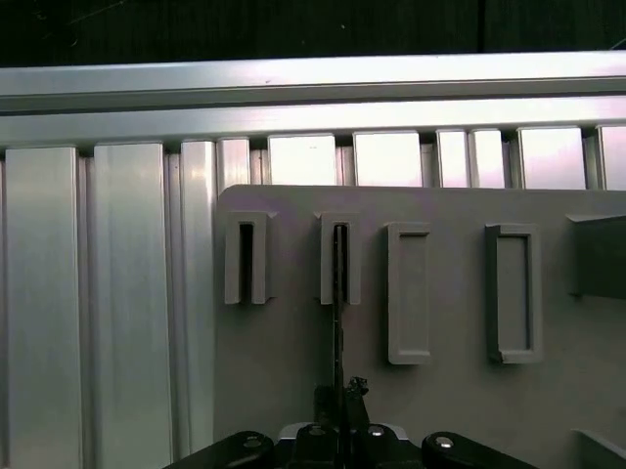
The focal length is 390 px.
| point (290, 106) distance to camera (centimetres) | 18.0 |
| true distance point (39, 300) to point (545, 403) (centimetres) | 23.1 |
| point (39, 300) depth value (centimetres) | 17.1 |
